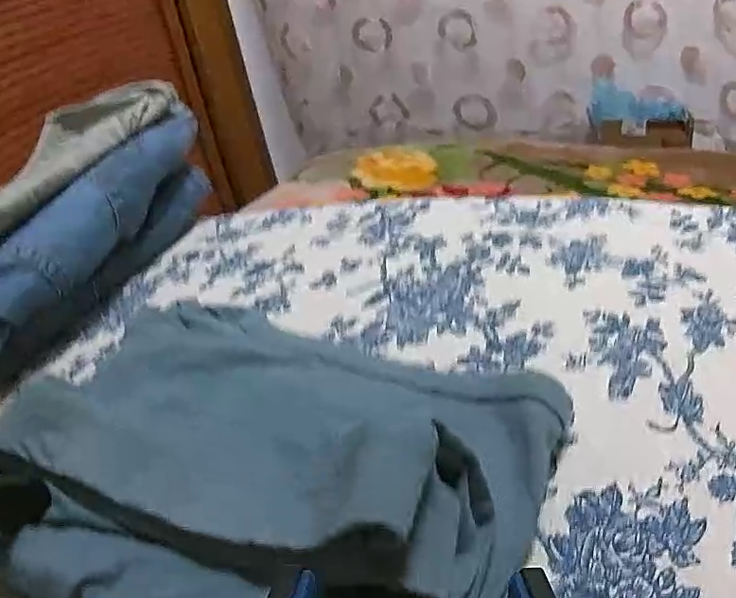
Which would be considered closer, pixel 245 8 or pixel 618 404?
pixel 618 404

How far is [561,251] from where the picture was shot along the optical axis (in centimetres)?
32.4

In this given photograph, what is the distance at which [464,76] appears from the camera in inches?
77.35

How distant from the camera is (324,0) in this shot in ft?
6.565

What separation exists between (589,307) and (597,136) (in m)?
1.633

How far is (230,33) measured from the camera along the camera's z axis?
2.028 m

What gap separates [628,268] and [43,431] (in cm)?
28.3

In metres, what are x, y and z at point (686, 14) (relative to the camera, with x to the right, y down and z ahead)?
(0.958, -0.972, 1.554)

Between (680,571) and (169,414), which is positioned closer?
(680,571)

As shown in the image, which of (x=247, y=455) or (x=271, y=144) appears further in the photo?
(x=271, y=144)

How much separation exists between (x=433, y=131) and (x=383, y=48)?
36.1 centimetres

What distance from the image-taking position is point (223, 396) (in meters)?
0.231

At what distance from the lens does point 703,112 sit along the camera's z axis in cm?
166.8

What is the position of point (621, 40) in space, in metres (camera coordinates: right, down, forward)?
(0.780, -0.887, 1.691)

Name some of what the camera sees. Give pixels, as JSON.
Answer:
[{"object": "pants", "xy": [247, 434]}]

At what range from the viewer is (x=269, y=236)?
443mm

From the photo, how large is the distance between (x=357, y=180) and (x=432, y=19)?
943mm

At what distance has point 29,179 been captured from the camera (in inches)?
14.27
